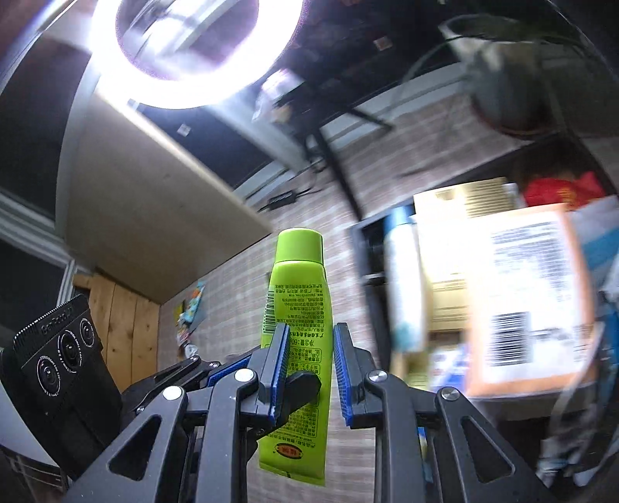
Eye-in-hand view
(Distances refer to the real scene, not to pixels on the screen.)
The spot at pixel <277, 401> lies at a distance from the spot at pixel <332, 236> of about 26.5 cm.
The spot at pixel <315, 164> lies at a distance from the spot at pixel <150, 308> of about 66.0 cm.
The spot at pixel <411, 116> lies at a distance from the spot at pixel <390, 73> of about 9.0 cm.
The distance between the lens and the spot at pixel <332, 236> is 31.7 cm.
